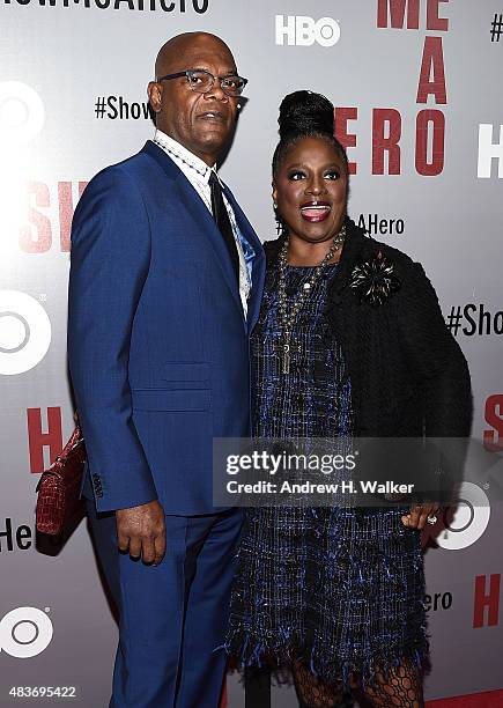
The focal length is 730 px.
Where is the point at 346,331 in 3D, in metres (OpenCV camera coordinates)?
(0.22, -0.05, 1.69)

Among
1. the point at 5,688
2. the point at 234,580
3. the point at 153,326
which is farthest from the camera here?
the point at 5,688

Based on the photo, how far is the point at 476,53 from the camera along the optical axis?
2.29 m

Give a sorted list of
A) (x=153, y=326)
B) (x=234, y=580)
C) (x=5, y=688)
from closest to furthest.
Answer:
(x=153, y=326), (x=234, y=580), (x=5, y=688)

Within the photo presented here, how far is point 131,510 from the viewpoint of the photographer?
152cm

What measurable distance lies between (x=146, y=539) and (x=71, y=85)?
131cm

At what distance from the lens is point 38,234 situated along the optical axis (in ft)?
7.00

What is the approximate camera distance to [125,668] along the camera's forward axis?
1.68 m

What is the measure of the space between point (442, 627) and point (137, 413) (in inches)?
61.2

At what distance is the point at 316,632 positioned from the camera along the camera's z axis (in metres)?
1.79

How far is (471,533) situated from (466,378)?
0.98 m

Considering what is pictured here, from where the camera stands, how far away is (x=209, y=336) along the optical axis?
160 centimetres

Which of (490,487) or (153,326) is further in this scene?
(490,487)

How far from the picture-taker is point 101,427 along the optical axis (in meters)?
1.48

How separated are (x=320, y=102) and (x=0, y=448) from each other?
4.44 feet

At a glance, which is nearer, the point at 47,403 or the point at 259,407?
the point at 259,407

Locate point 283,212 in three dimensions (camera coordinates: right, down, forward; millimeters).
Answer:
(82, -360, 1845)

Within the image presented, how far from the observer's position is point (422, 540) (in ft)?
8.08

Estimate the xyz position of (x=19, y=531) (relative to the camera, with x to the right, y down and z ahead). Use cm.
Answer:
(-71, 54, 222)

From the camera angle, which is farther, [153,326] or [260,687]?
[260,687]

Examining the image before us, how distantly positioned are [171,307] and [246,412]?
0.32m

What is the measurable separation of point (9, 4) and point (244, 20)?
66cm

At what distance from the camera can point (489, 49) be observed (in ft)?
7.54
